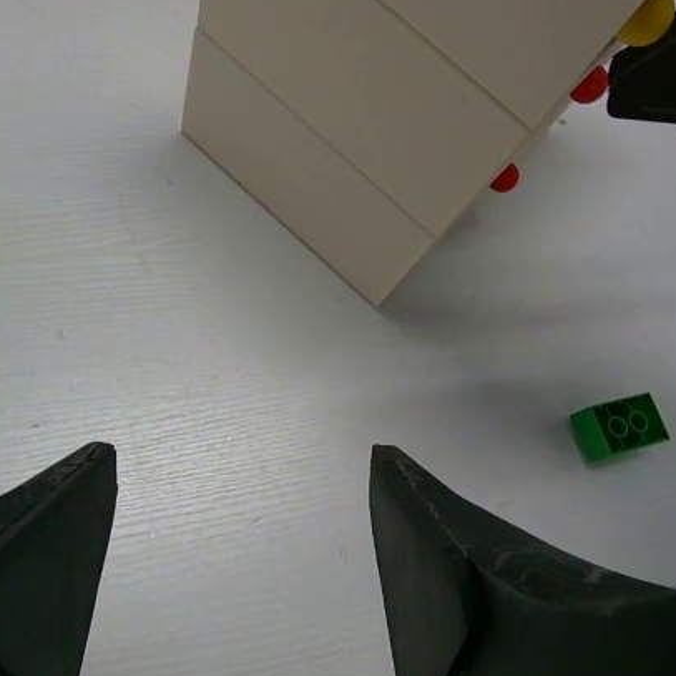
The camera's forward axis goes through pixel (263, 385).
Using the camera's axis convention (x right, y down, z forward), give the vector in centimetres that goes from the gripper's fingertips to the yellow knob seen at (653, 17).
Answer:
12.7, -13.2, 5.2
